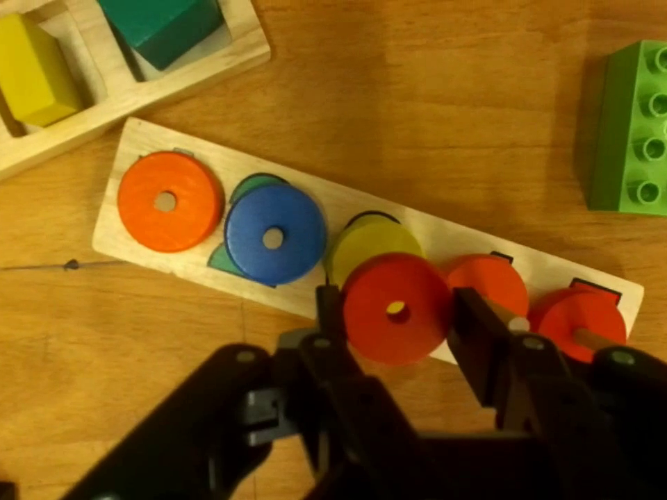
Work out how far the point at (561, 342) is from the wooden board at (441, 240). Approximately 0.060 m.
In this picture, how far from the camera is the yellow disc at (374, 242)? Approximately 0.188 m.
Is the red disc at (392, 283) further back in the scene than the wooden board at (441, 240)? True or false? False.
